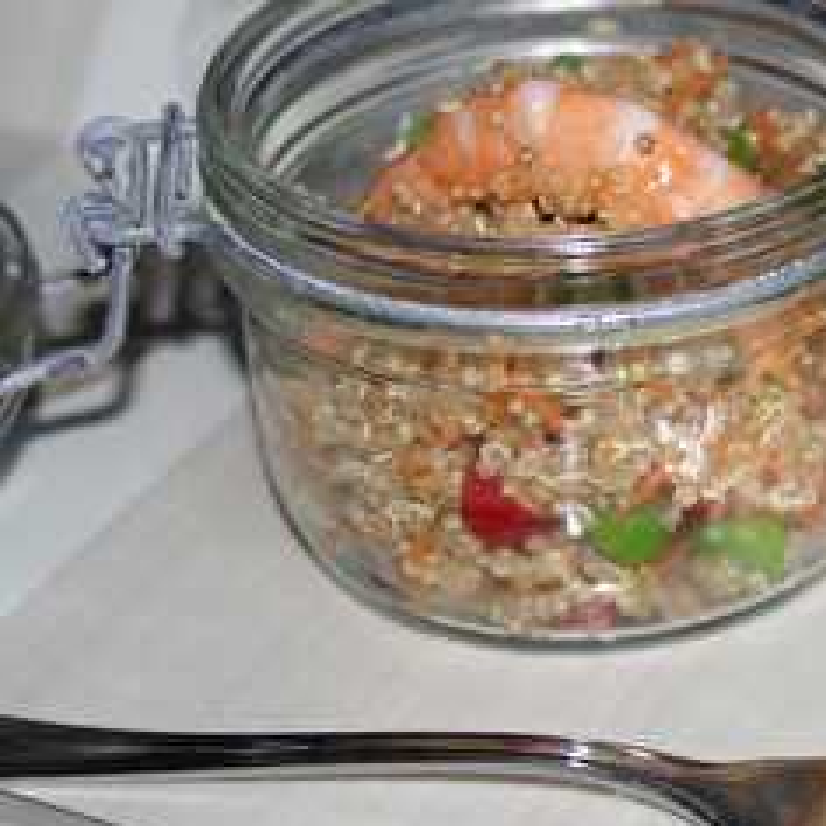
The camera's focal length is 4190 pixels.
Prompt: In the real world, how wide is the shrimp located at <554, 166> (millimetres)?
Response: 18

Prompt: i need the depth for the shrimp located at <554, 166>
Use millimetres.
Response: 511

